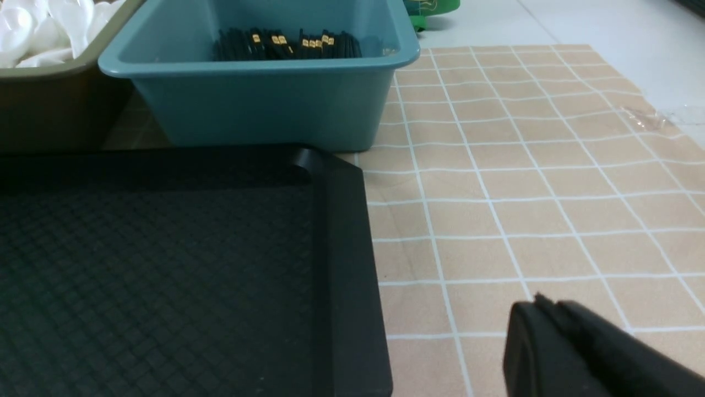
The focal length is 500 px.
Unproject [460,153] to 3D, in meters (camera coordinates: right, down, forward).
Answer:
(0.086, -0.048, 0.438)

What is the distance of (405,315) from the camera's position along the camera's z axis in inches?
11.66

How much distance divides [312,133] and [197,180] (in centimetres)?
9.8

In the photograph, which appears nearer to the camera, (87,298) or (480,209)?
(87,298)

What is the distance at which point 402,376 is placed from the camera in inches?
10.44

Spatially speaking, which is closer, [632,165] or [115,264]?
[115,264]

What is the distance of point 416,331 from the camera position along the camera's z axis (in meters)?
0.288

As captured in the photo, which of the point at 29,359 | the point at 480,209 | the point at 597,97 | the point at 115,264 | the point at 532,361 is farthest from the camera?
the point at 597,97

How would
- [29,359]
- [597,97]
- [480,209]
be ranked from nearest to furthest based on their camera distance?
1. [29,359]
2. [480,209]
3. [597,97]

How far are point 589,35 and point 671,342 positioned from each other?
0.511 metres

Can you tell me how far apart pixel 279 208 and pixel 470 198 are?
146 millimetres

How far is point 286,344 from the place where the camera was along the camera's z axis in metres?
0.273

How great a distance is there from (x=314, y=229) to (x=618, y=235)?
8.42 inches

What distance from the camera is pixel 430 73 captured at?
574 millimetres

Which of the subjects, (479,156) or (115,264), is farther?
(479,156)

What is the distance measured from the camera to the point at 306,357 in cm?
26.7

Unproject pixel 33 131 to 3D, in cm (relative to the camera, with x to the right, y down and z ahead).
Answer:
(-25.2, -5.9, 38.5)

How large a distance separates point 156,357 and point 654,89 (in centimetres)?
54.6

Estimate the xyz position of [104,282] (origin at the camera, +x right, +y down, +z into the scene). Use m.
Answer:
(-0.158, 0.046, 0.307)

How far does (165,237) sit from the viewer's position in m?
0.341

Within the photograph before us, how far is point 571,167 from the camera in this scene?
0.420m

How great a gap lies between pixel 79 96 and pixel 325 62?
18.3 cm

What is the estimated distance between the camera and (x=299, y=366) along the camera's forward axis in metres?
0.262
